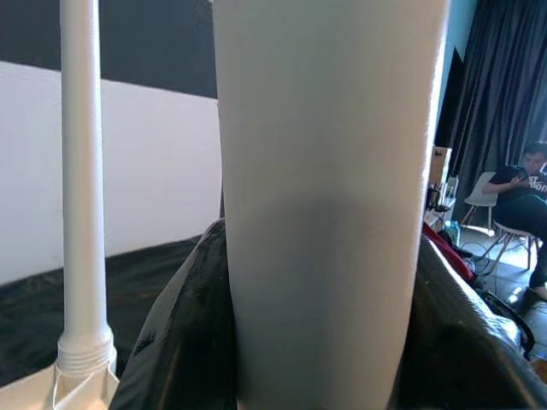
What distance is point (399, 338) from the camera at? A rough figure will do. That's 0.06 meters.
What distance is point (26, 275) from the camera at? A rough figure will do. That's 0.56 meters.
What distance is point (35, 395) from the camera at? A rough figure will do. That's 0.29 meters.
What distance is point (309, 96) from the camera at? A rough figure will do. That's 0.05 meters.
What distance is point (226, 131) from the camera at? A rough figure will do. That's 0.06 meters.
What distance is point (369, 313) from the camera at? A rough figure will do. That's 0.06 meters.
